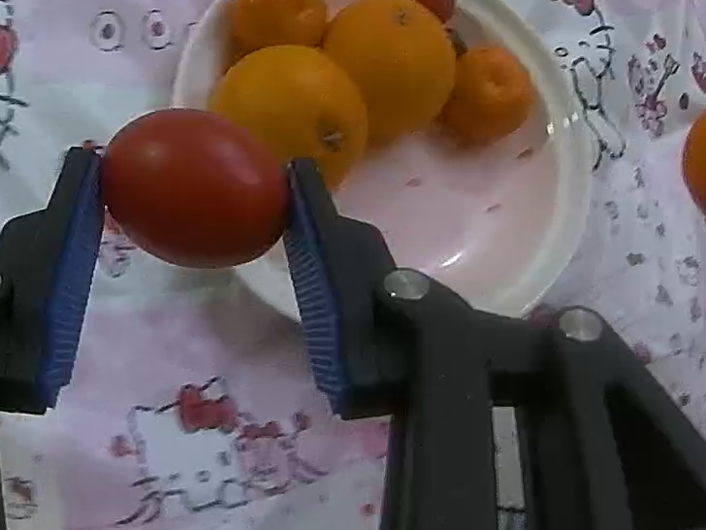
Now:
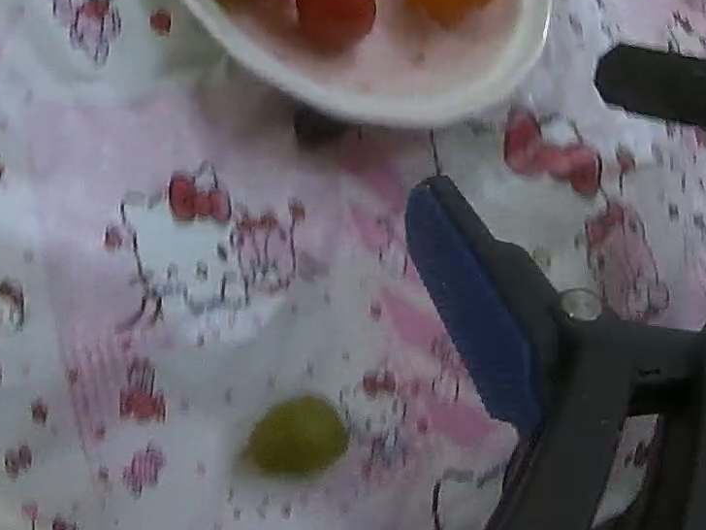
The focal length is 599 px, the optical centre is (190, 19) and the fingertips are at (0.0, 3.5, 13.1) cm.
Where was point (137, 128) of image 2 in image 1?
[150, 341]
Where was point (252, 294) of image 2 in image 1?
[250, 495]
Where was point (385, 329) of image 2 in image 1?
[374, 525]
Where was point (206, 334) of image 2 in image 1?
[201, 529]
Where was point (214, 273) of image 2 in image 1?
[215, 477]
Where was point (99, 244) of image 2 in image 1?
[107, 450]
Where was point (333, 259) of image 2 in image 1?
[331, 465]
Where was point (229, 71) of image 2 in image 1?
[243, 295]
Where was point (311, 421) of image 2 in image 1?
out of view
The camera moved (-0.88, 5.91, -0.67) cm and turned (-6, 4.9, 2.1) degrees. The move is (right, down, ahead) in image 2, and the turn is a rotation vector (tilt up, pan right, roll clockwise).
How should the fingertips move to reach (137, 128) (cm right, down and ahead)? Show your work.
Same point in image 1: (150, 341)
Lens distortion: too large to triangulate
Depth by eye ~ 21.6 cm
Right of the camera = (x - centre x) * depth / focal length = (137 - 190) * 21.6 / 599 = -1.9 cm
Down from the camera = (y - centre y) * depth / focal length = (128 - 19) * 21.6 / 599 = 3.9 cm
Offset = (right, down, depth) - fingertips = (-1.9, 3.9, 21.6) - (0.0, 3.5, 13.1) = (-1.9, 0.4, 8.5) cm
Is that point where the fingertips would close? no
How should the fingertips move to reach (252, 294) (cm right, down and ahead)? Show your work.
Same point in image 1: (250, 495)
Lens distortion: too large to triangulate
Depth by eye ~ 19.2 cm
Right of the camera ~ 2.2 cm
Down from the camera ~ 9.6 cm
Offset = (right, down, depth) - fingertips = (2.2, 9.6, 19.2) - (0.0, 3.5, 13.1) = (2.2, 6.1, 6.1) cm
Is that point where the fingertips would close? no
